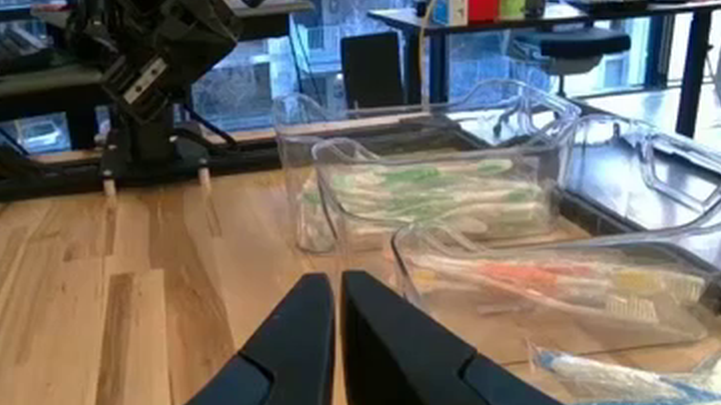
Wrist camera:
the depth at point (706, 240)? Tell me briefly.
It's roughly 16.7 inches from the lens.
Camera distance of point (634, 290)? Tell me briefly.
17.7 inches, roughly.
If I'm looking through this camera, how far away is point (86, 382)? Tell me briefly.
Close to 15.2 inches.
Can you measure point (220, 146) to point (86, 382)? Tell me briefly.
Roughly 17.2 inches.
